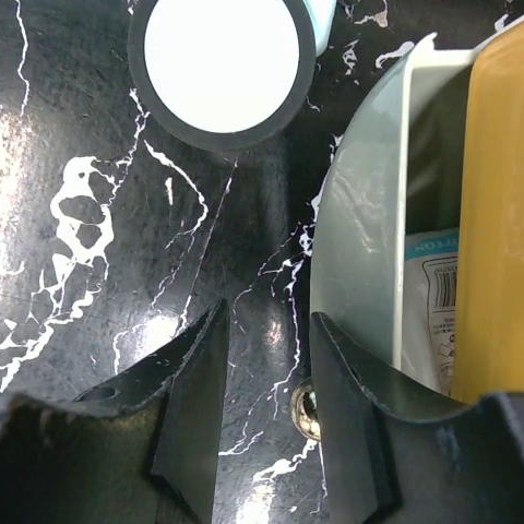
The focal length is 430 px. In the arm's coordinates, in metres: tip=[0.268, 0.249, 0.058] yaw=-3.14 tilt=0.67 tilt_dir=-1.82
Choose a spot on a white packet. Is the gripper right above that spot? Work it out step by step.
White packet: pixel (430, 281)
Where the gripper would land: (246, 286)
Offset right in the picture ~ 0.052 m
Offset up in the picture ~ 0.016 m
Picture right, in the arm's axes = (cos(yaw), sin(yaw)) = (cos(-3.14), sin(-3.14)) = (-1.000, -0.002)
Picture up, in the arm's axes = (-sin(yaw), cos(yaw)) = (0.002, -1.000)
Move = offset right * picture right + offset up * picture up = 0.052 * (-1.000, -0.002) + 0.016 * (0.002, -1.000) = (-0.052, -0.016) m
Target = tip + move = (0.268, 0.249) + (-0.052, -0.016) = (0.216, 0.233) m
Distance to move = sqrt((-0.052)**2 + (-0.016)**2) = 0.054 m
Lined up (within 0.02 m)? 0.054 >= 0.02, so no
